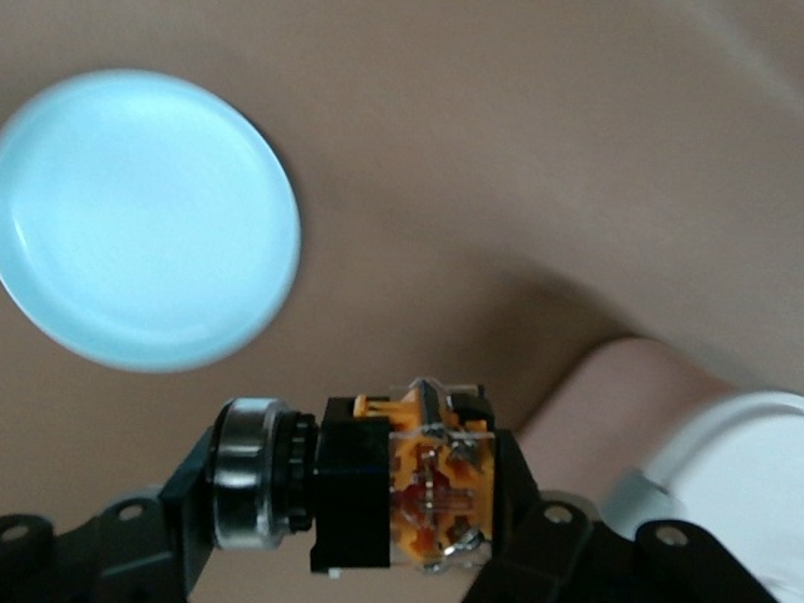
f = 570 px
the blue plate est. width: 19.4 centimetres
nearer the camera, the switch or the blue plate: the switch
